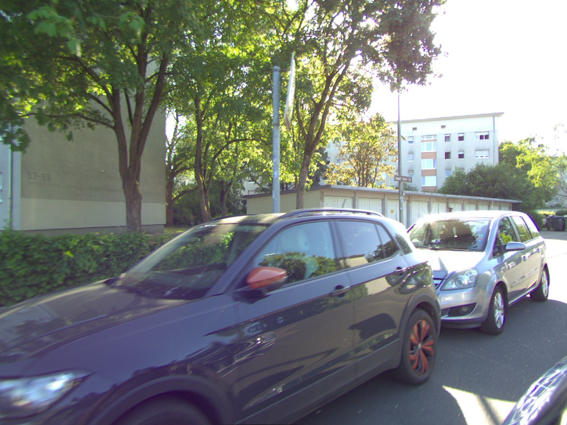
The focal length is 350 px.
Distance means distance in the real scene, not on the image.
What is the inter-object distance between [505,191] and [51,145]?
40.2 meters

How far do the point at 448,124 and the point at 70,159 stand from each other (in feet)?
179

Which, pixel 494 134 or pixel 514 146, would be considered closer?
pixel 494 134

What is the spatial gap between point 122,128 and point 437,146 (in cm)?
5391

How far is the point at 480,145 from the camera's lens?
5515 centimetres

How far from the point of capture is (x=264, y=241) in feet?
10.8

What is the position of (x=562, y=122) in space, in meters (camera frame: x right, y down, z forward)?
(41.56, -12.99, 55.18)

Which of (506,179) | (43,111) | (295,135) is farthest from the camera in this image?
(506,179)

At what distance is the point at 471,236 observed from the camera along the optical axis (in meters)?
7.26

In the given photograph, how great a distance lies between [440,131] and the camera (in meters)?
56.6

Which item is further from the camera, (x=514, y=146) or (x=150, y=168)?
(x=514, y=146)

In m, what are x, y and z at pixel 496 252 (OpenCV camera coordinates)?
(2.88, 0.53, 4.97)

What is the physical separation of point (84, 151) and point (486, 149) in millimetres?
55758

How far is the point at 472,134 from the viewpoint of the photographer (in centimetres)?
5545

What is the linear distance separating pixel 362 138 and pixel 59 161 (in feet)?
46.2

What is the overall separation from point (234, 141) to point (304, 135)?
6585 mm

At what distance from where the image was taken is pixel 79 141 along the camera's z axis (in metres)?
17.4

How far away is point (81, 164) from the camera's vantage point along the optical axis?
17531 millimetres

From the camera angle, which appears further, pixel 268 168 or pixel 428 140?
pixel 428 140

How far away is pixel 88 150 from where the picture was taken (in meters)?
18.0

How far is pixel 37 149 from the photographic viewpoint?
15.2 m

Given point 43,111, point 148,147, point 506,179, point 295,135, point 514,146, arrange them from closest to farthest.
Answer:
1. point 43,111
2. point 295,135
3. point 148,147
4. point 506,179
5. point 514,146

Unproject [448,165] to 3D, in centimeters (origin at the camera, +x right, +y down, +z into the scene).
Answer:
(2553, -695, 5629)
